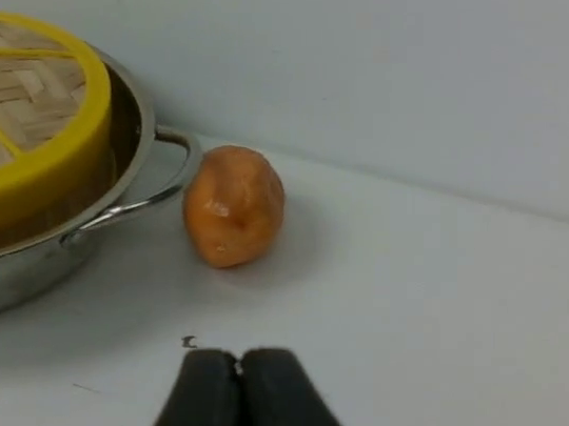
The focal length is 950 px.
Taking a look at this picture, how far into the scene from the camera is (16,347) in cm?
50.9

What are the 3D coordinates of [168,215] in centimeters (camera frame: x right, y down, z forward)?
(-7.5, 0.1, 61.3)

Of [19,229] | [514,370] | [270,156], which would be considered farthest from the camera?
[270,156]

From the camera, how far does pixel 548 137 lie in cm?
62.8

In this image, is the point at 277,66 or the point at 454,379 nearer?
the point at 454,379

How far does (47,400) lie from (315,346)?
149mm

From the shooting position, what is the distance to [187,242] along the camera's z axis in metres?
0.594

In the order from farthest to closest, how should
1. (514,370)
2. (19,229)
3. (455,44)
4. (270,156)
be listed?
1. (270,156)
2. (455,44)
3. (514,370)
4. (19,229)

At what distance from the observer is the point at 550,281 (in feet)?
1.994

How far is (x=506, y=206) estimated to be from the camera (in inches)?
26.18

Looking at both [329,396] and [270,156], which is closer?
[329,396]

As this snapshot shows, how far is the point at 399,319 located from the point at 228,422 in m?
0.474

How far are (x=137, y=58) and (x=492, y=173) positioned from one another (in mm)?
261

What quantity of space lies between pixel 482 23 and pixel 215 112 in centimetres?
20.0

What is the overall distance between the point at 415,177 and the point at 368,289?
0.407 ft

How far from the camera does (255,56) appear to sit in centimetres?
65.5

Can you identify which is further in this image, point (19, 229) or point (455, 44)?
point (455, 44)

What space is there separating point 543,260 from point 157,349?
0.844 ft

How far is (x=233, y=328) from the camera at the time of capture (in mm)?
540

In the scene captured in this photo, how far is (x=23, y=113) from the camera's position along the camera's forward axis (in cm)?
51.6

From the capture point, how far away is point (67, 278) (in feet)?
1.825

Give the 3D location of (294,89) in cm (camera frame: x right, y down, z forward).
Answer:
(0.7, -8.6, 66.2)

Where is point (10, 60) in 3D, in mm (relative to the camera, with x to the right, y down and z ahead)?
(-162, -90, 551)
